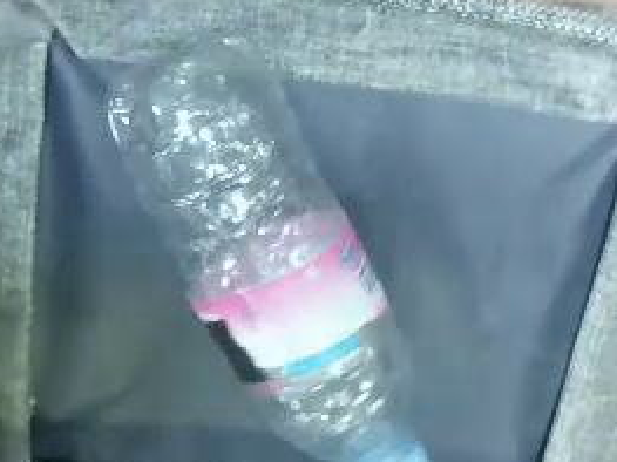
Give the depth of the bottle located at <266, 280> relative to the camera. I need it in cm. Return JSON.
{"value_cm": 25.0}
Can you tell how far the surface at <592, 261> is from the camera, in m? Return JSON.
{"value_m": 0.311}
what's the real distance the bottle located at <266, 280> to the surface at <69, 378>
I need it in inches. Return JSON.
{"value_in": 4.0}
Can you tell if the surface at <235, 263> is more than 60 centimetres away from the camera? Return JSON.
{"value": false}
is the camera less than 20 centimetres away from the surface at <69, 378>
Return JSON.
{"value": false}
